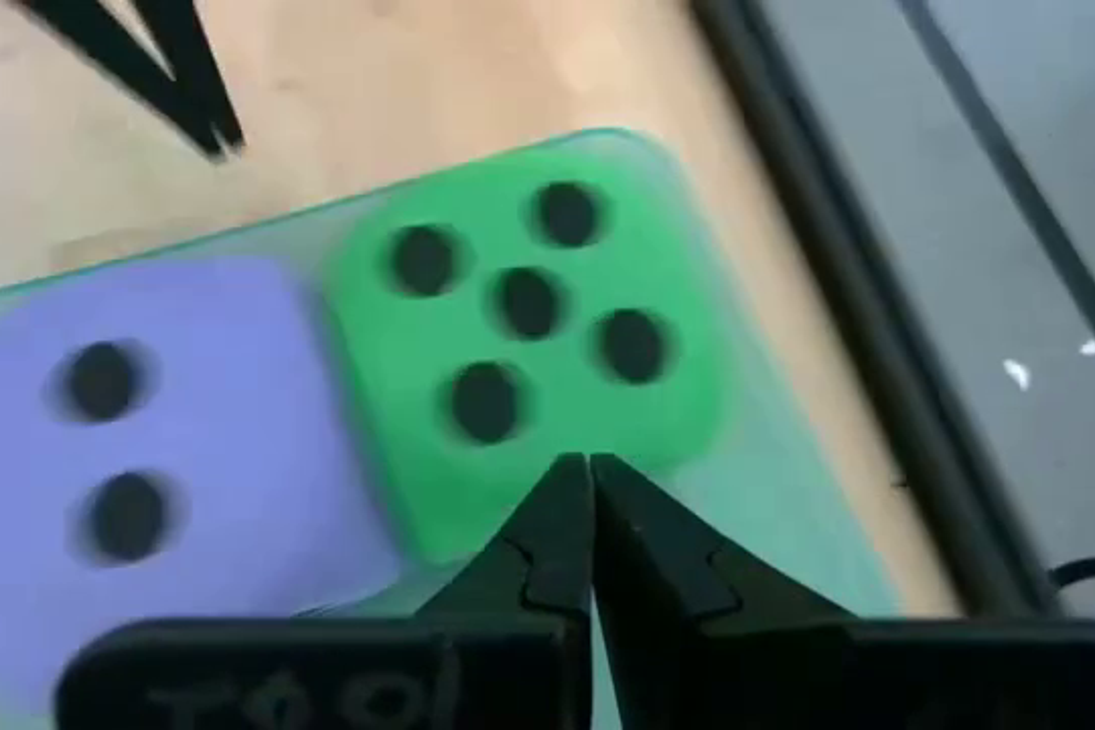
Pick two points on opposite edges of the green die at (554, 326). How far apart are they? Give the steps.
Physical size: about 7.6 cm
Edges: (354, 397), (702, 275)
Size in pixels = sqrt((702 - 354)^2 + (397 - 275)^2) = 369 px
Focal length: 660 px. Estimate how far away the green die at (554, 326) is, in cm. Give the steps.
Depth = focal length * physical size / size in pixels = 660 * 7.6 / 369 = 13.6 cm
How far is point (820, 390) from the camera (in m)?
0.22
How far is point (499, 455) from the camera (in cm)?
12.6
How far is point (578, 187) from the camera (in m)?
0.14
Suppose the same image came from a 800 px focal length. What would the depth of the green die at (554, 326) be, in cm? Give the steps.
Depth = focal length * physical size / size in pixels = 800 * 7.6 / 369 = 16.5 cm
